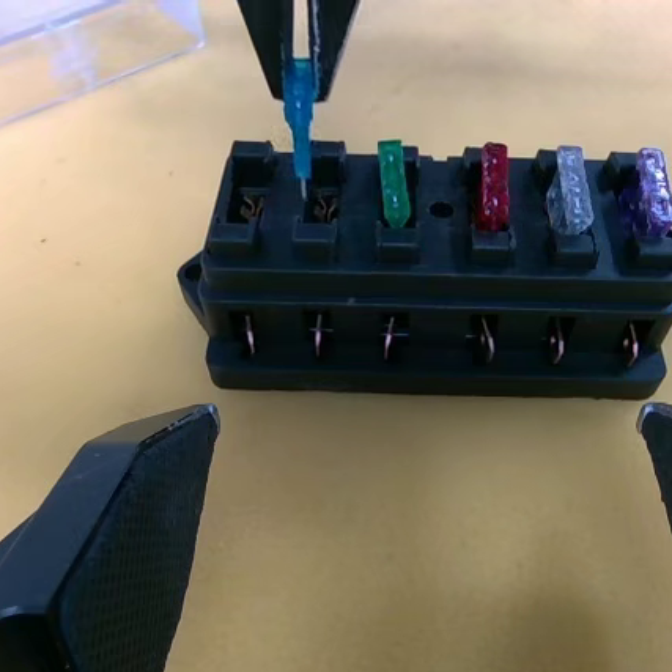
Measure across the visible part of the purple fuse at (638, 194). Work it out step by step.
Physical size ≈ 1.0 cm
Edges: (618, 199), (669, 189)
Size in the image = √((669 − 618)² + (199 − 189)²) = 52 px
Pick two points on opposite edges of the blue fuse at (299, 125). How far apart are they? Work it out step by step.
Physical size ≈ 2.1 cm
Edges: (299, 59), (299, 180)
Size in the image = 180 − 59 = 121 px
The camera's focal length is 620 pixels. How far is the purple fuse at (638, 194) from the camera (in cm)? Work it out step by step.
Distance = focal length × physical size ÷ size in the image = 620 × 1.0 ÷ 52 = 11.9 cm
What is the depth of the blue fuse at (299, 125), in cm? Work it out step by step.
Distance = focal length × physical size ÷ size in the image = 620 × 2.1 ÷ 121 = 10.8 cm
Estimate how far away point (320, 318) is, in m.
0.122
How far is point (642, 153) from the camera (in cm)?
12.1
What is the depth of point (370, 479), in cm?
12.1
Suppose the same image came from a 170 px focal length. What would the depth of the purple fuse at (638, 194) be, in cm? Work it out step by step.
Distance = focal length × physical size ÷ size in the image = 170 × 1.0 ÷ 52 = 3.3 cm
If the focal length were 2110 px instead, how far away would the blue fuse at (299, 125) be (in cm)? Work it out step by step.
Distance = focal length × physical size ÷ size in the image = 2110 × 2.1 ÷ 121 = 36.6 cm
